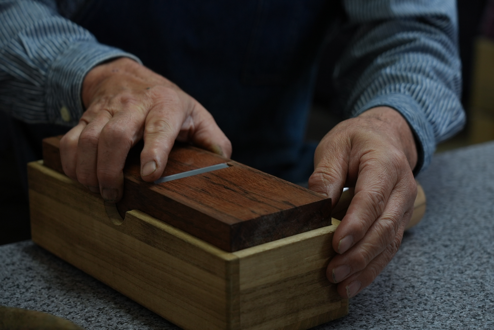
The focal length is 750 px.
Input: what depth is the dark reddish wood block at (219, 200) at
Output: 604 mm
